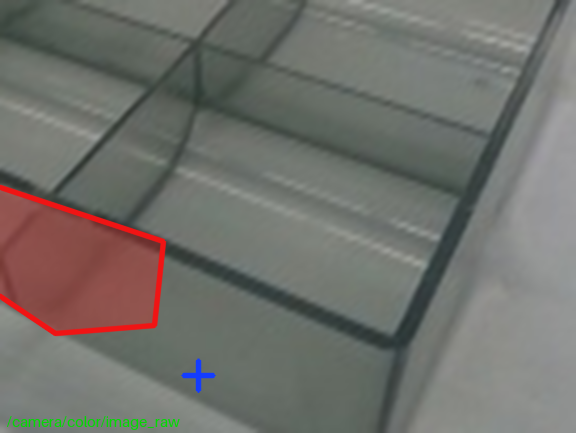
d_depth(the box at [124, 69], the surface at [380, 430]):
7.8 centimetres
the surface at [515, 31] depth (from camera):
21.5 centimetres
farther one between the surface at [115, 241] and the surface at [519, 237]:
The surface at [519, 237]
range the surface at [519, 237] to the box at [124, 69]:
9.0 centimetres
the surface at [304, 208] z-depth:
17.9 centimetres
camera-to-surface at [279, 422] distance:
13.1 centimetres
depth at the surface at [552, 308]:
16.9 centimetres
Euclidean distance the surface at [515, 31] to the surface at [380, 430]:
12.3 centimetres
